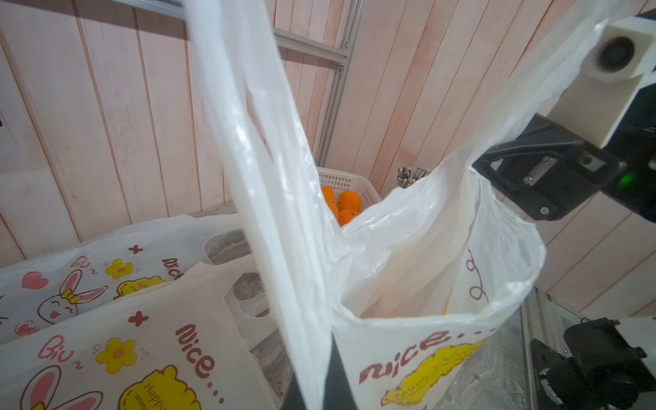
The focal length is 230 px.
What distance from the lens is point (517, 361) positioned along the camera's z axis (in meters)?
0.440

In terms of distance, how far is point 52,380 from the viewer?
237 mm

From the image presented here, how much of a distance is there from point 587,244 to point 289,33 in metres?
0.847

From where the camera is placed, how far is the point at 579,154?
7.60 inches

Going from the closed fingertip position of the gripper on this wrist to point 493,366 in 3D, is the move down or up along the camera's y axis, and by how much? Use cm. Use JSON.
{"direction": "down", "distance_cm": 21.9}

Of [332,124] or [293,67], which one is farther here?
[332,124]

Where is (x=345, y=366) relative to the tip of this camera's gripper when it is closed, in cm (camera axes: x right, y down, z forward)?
(1.0, 1.2, 0.3)

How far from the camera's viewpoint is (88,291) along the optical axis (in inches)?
12.82

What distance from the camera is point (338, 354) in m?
0.078

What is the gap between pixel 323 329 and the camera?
0.075 meters

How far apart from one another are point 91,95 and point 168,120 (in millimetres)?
113

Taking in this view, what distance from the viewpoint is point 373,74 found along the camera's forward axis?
2.318 ft

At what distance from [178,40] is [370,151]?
0.575 meters

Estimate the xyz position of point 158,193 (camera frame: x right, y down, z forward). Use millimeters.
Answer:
(-341, -31, 479)

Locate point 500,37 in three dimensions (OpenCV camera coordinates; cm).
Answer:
(41.6, -37.7, 53.5)

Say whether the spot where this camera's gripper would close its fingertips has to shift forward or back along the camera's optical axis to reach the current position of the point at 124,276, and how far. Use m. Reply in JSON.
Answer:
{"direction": "forward", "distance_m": 0.260}

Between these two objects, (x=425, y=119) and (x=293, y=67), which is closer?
(x=293, y=67)

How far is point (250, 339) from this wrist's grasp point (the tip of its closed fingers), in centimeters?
29.6

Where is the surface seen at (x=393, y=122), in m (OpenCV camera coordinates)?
(0.223, -0.256, 0.716)

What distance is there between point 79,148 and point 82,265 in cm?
16.5

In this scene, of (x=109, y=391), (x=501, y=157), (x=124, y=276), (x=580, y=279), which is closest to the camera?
(x=501, y=157)

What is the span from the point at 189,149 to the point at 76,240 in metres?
0.238

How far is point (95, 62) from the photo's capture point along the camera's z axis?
0.320 m

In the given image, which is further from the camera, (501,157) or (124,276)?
(124,276)

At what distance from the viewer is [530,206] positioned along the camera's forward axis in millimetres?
225

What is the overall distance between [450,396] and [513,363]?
6.95 inches

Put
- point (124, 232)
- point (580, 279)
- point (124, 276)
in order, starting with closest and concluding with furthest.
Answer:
point (124, 276) < point (124, 232) < point (580, 279)
